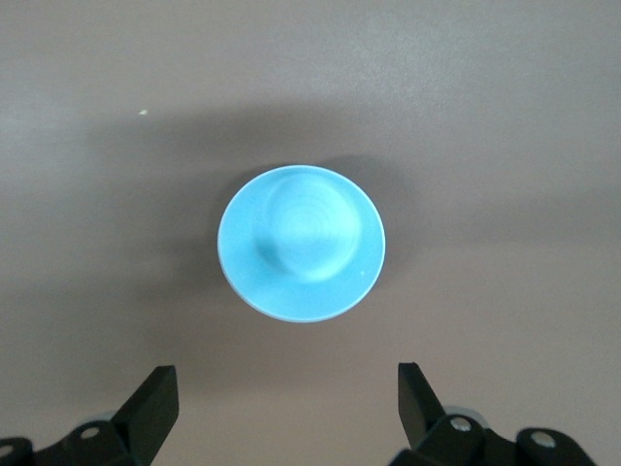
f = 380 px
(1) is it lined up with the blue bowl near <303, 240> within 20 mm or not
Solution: nope
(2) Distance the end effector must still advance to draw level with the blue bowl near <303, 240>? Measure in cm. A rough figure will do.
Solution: 16 cm
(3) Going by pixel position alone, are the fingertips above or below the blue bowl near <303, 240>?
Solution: below
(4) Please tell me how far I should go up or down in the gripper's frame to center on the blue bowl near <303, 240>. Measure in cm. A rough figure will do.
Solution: up: 4 cm
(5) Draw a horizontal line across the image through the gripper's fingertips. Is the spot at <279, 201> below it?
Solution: nope
